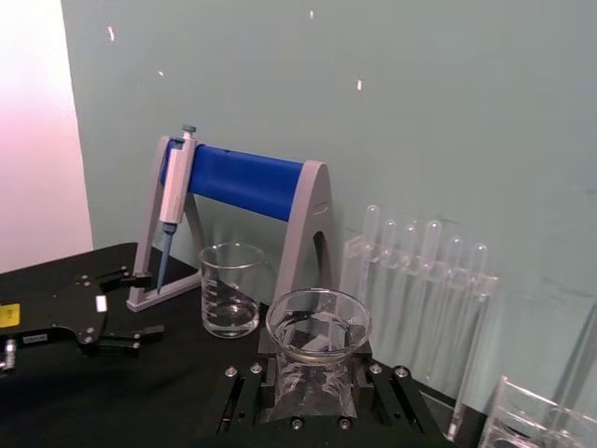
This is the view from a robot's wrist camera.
[INFO] the point at (562, 265) camera depth: 35.0 cm.
[INFO] which farther the point at (394, 311) or the point at (362, 392): The point at (394, 311).
[INFO] 3D dist the point at (362, 392) to the point at (562, 265): 31.4 cm.
[INFO] nearer to lens (the point at (229, 326) / the point at (214, 385)): The point at (214, 385).
[INFO] lens-to-point at (289, 262) distance: 41.0 cm.
[INFO] the point at (480, 97) z-depth: 36.3 cm.
